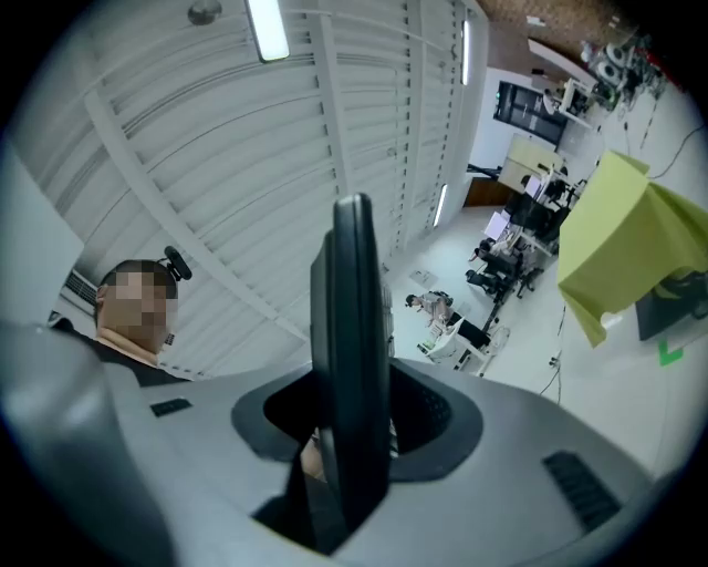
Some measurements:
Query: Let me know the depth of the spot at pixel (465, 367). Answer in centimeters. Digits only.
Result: 273.2
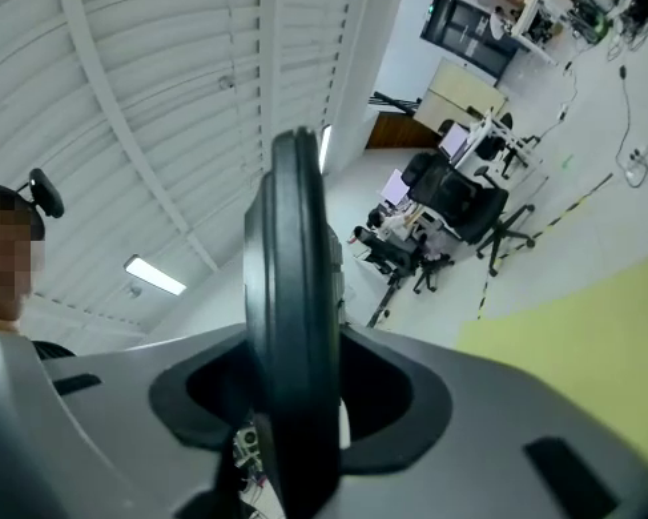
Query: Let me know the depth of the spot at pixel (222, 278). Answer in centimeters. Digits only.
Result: 340.2
